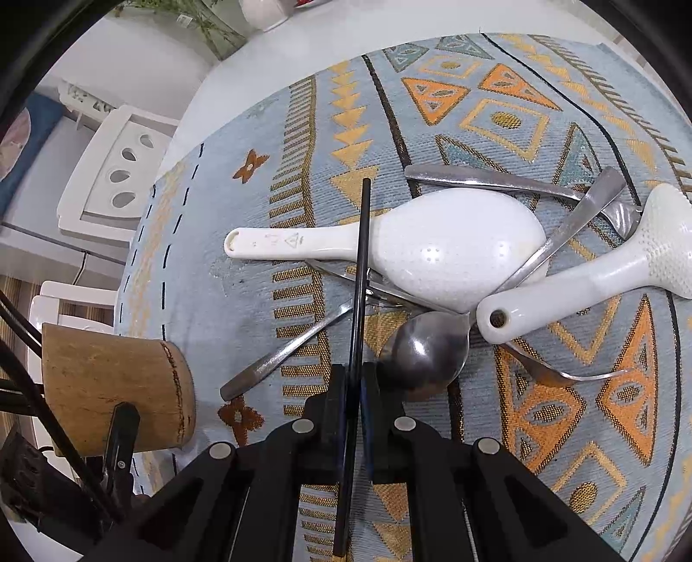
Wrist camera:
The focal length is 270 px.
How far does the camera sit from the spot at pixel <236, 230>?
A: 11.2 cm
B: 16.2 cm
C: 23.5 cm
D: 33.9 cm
B

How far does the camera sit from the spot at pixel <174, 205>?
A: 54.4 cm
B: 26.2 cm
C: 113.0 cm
B

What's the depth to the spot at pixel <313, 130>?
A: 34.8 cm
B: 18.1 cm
B

